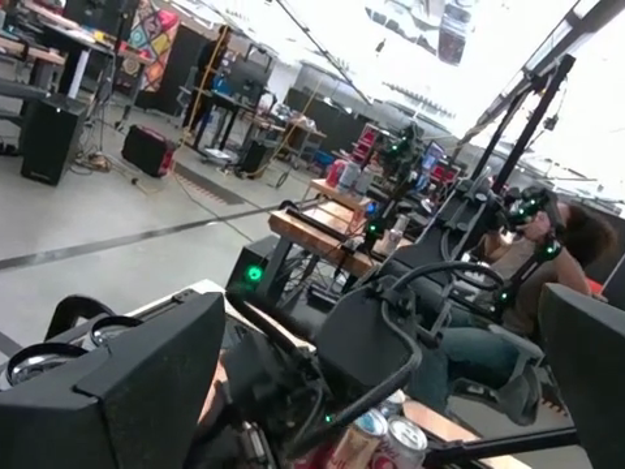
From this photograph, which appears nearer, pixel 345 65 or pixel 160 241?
pixel 160 241

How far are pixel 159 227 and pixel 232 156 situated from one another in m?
2.477

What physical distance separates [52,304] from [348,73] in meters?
4.115

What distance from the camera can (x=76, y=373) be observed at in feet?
0.214

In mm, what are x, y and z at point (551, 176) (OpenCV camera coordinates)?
(2637, -640, 4526)

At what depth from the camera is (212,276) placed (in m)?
3.016

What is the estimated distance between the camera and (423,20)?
4.619 m

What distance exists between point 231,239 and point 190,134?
239.3 centimetres

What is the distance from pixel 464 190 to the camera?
19.62 inches

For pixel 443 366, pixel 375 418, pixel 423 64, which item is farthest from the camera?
pixel 423 64

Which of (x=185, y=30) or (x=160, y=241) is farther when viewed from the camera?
(x=185, y=30)

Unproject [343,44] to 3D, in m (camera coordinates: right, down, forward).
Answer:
(0.369, -2.253, 5.005)

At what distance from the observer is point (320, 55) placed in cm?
508.5

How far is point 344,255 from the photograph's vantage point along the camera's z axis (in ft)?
5.742

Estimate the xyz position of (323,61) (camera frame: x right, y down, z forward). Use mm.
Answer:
(141, -2095, 5125)

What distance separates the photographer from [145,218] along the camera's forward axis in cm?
348.2

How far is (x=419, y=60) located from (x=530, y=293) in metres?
3.844

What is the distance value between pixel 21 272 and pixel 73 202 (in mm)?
1157

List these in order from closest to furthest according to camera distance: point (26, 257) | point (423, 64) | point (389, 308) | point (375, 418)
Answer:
point (389, 308), point (375, 418), point (26, 257), point (423, 64)

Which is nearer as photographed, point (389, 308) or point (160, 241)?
point (389, 308)

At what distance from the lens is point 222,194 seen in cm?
489.2

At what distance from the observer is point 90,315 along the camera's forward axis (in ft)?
2.004

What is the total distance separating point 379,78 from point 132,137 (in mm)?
2848
